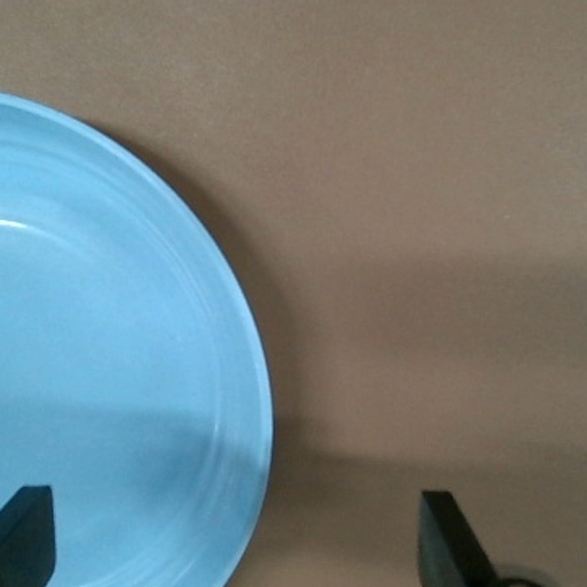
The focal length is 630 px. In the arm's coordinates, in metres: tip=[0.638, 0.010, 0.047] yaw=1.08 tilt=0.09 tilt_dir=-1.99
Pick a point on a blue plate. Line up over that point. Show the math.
Blue plate: at (0, 311)
Going straight down, the gripper lands at: (254, 465)
Gap right in the picture ≈ -0.086 m
Gap up in the picture ≈ 0.044 m
Picture right, in the arm's axes = (cos(yaw), sin(yaw)) = (cos(1.08), sin(1.08)) = (0.471, 0.882)
Picture up, in the arm's axes = (-sin(yaw), cos(yaw)) = (-0.882, 0.471)
Move = gap right * picture right + gap up * picture up = -0.086 * (0.471, 0.882) + 0.044 * (-0.882, 0.471) = (-0.079, -0.055) m
Target = tip + move = (0.638, 0.010) + (-0.079, -0.055) = (0.559, -0.045) m
Distance to move = sqrt((-0.079)^2 + (-0.055)^2) = 0.096 m
Lined up before moving (within 0.02 m)? 0.096 >= 0.02, so no
